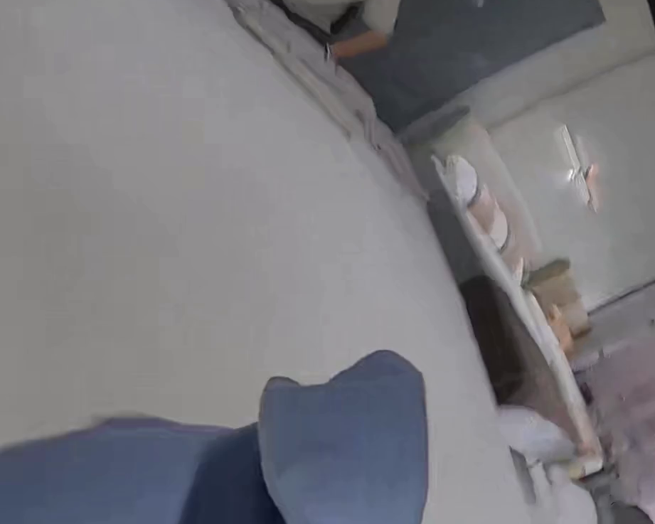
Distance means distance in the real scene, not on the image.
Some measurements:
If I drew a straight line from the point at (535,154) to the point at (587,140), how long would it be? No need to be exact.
0.55 meters
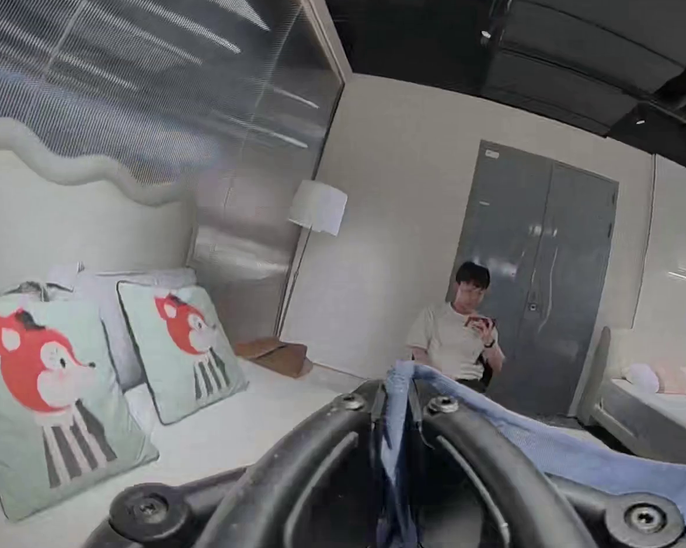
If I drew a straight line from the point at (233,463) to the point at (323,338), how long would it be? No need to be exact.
2.22 meters
